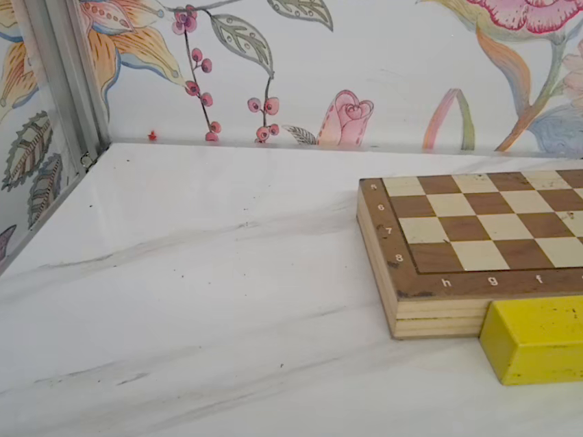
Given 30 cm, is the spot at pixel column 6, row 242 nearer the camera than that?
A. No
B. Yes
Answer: A
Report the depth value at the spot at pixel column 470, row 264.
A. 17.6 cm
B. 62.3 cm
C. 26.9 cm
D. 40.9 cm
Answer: C
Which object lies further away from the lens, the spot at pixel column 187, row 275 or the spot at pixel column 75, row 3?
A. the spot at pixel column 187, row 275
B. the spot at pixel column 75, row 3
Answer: B
